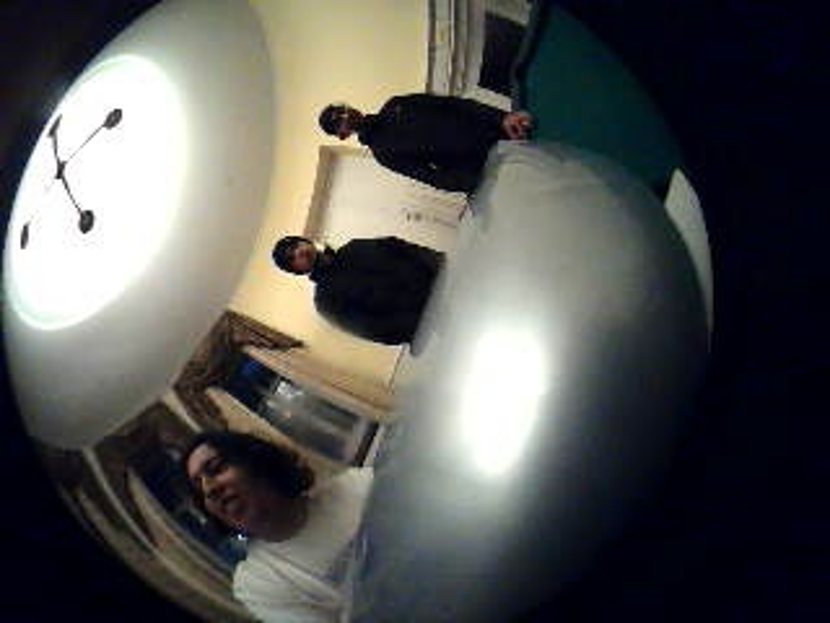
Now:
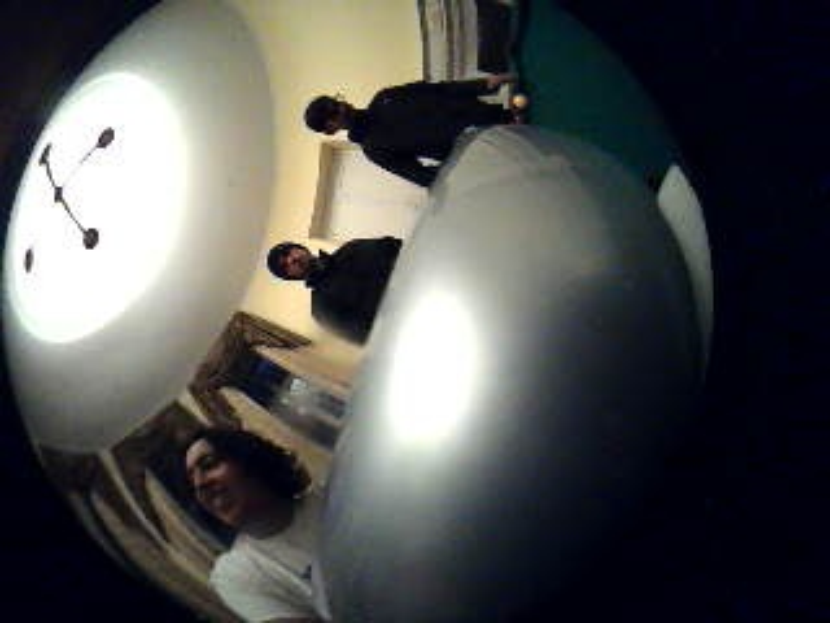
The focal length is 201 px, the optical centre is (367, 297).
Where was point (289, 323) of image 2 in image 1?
[279, 323]
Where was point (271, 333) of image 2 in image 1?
[260, 333]
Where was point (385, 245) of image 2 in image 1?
[386, 245]
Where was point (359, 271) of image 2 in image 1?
[367, 265]
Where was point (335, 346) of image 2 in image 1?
[330, 346]
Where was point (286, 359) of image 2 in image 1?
[275, 360]
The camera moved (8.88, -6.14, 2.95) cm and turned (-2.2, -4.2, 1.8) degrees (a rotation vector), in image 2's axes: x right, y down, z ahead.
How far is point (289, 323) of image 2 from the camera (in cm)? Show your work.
Match in image 1: (279, 323)
Lens distortion: small
With the camera's turn undone = (279, 323) rotated by (2.2, 4.2, -1.8) degrees = (297, 317)
Shift in x = 297 - 289 = 8 px, too small to triangulate
Depth by eye ~ 272.3 cm
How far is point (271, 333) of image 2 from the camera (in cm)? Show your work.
Match in image 1: (260, 333)
Lens distortion: too large to triangulate
Depth by eye ~ 255.7 cm
